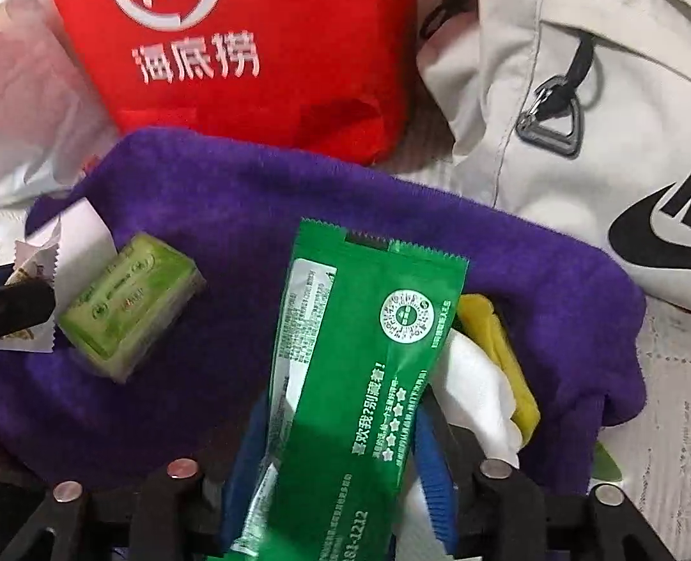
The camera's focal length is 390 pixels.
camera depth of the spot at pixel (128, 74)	0.216 m
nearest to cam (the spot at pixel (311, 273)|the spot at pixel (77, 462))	the spot at pixel (311, 273)
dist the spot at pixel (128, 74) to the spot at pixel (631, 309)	0.338 m
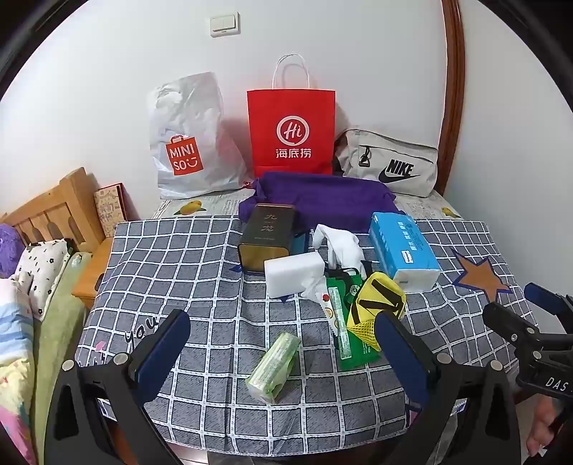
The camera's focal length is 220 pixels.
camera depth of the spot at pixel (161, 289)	0.328 m
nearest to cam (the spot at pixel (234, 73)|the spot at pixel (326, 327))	the spot at pixel (326, 327)
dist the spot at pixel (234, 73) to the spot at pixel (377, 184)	0.543 m
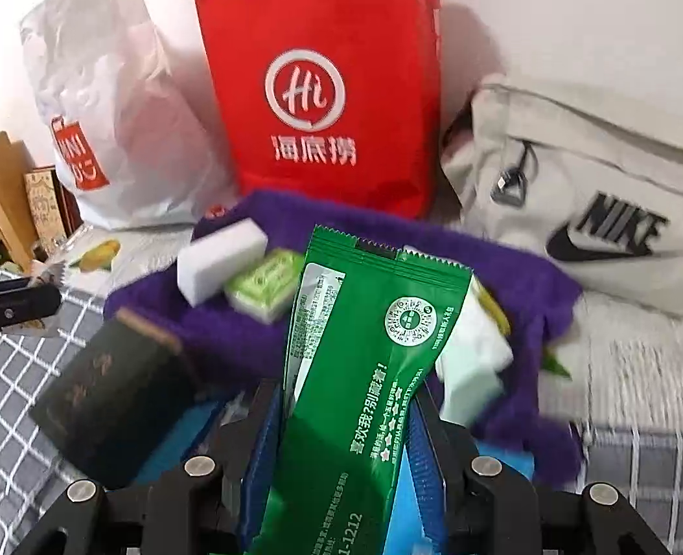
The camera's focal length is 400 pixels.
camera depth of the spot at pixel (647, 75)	0.324 m
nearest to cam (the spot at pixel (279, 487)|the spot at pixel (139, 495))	the spot at pixel (139, 495)
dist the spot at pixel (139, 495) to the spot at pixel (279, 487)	0.042 m
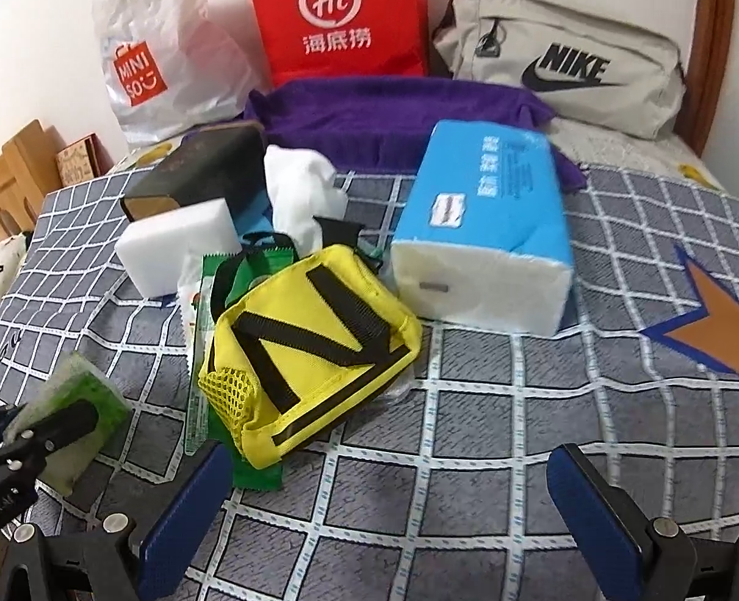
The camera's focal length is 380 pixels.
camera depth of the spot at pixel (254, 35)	0.480 m
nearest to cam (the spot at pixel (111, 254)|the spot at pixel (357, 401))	the spot at pixel (357, 401)
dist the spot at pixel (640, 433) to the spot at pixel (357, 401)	0.133 m
